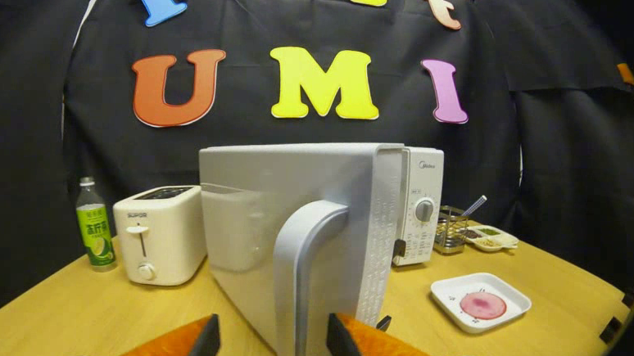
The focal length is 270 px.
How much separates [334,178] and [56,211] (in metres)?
0.844

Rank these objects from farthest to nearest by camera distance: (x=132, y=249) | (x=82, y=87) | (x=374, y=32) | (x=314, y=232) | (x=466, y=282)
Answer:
(x=374, y=32), (x=82, y=87), (x=466, y=282), (x=132, y=249), (x=314, y=232)

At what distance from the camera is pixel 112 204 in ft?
2.027

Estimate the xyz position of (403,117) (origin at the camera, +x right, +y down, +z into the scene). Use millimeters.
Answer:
(287, -230, 815)

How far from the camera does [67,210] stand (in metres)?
0.520

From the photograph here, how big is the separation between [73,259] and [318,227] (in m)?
0.877

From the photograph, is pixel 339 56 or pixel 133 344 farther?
pixel 339 56

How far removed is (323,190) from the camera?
14.2cm

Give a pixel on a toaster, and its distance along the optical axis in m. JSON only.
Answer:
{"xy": [161, 235], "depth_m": 0.323}

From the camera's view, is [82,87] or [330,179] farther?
[82,87]

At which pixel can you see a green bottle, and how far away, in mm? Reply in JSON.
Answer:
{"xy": [95, 226], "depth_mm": 327}

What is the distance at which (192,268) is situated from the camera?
37.3 cm

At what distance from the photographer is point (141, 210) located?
1.018ft

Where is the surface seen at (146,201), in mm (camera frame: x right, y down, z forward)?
(-254, 35, 330)

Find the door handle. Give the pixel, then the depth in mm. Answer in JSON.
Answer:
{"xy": [301, 290], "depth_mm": 123}

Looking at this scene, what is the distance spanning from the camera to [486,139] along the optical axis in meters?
0.881

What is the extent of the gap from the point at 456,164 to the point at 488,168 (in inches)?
7.44

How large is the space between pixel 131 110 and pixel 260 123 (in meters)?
0.406

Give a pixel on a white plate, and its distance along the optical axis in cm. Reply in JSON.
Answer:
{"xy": [457, 316], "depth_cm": 26.5}

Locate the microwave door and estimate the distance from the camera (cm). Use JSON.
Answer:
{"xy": [295, 235], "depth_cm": 12.7}

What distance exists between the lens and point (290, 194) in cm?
16.5

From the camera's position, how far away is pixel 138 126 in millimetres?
631
